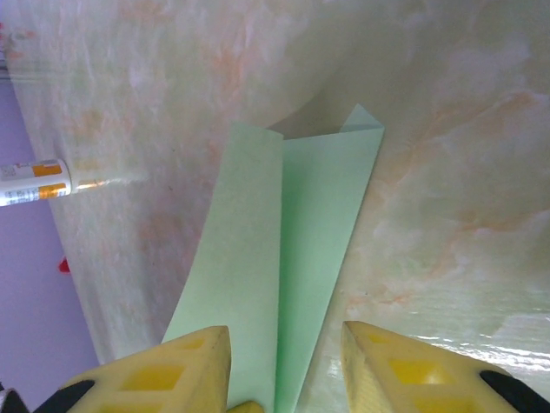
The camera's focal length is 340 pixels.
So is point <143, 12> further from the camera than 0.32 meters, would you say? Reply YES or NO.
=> NO
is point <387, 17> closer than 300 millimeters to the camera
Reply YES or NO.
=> YES
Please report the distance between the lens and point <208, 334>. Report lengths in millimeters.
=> 84 millimeters from the camera.
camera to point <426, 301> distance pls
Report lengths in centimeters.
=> Close to 12.4 centimeters.
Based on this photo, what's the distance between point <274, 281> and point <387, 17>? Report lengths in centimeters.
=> Roughly 11.4 centimeters.
